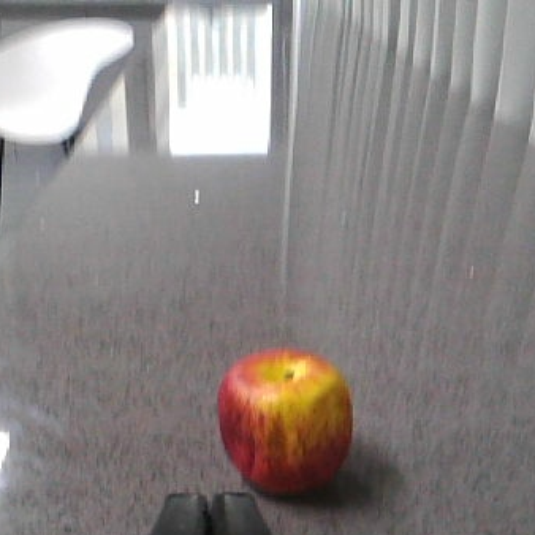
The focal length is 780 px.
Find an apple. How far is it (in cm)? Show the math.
Position in the image: (284, 399)
Opposite edges: (285, 349), (285, 493)
Apparent size = 493 − 349 = 144 px
Real size ≈ 7.9 cm
Distance from the camera = focal length × real size / apparent size = 780 × 7.9 / 144 = 42.8 cm
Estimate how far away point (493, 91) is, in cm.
134.0
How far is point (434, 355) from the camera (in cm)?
56.8
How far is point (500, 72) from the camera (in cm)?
127.5
